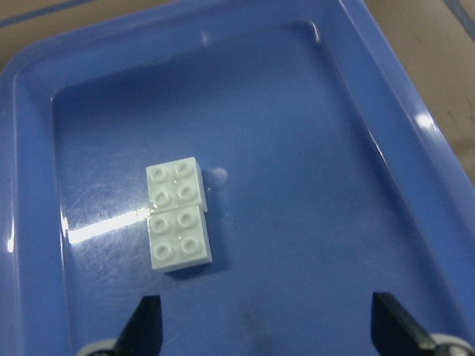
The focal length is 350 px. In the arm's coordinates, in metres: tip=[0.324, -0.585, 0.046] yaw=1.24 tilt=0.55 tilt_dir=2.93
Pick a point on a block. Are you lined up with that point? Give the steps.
Block: at (177, 231)
Going straight down, the gripper lands at: (265, 309)
Offset right in the image ≈ -0.050 m
Offset up in the image ≈ 0.043 m
Image right, in the arm's axes = (cos(yaw), sin(yaw)) = (cos(1.24), sin(1.24)) = (0.325, 0.946)
Image up, in the arm's axes = (-sin(yaw), cos(yaw)) = (-0.946, 0.325)
Move = offset right * image right + offset up * image up = -0.050 * (0.325, 0.946) + 0.043 * (-0.946, 0.325) = (-0.057, -0.033) m
Target = tip + move = (0.324, -0.585) + (-0.057, -0.033) = (0.267, -0.618) m
Length of the move = sqrt((-0.057)^2 + (-0.033)^2) = 0.066 m
Lined up (within 0.02 m)? 0.066 >= 0.02, so no
